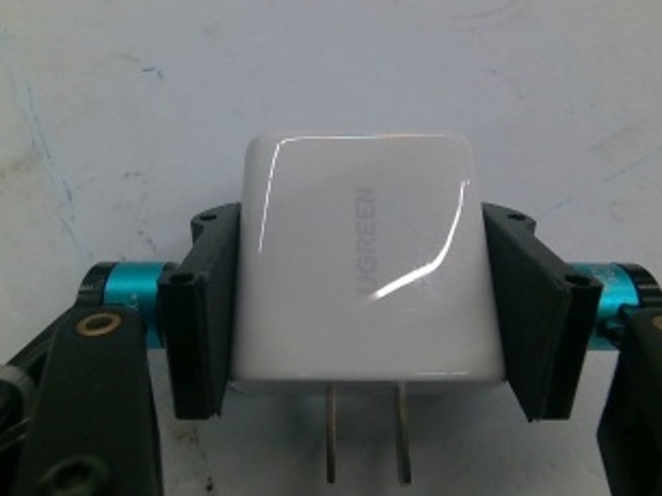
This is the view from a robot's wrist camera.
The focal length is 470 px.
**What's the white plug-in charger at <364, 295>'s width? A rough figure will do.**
4 centimeters.

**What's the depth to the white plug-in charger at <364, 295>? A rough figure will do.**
7 centimeters.

